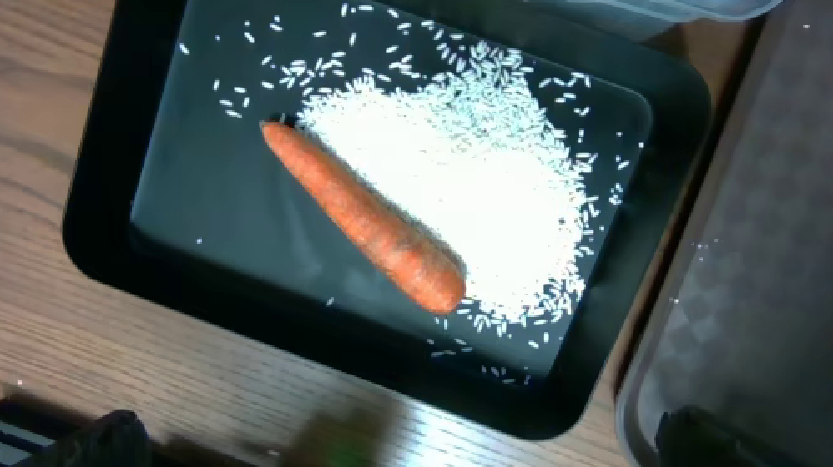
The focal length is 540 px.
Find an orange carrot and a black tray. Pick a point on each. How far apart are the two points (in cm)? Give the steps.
Orange carrot: pixel (364, 215), depth ≈ 27.1 cm
Black tray: pixel (109, 195), depth ≈ 28.6 cm
Gap across the image ≈ 13.7 cm
Depth gap = 28.6 − 27.1 = 1.5 cm
Straight-line distance = √(gap across the image² + depth gap²) = √(13.7² + 1.5²) = 13.8 cm
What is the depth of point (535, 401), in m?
0.290
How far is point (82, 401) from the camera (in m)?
0.324
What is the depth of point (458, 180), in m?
0.282
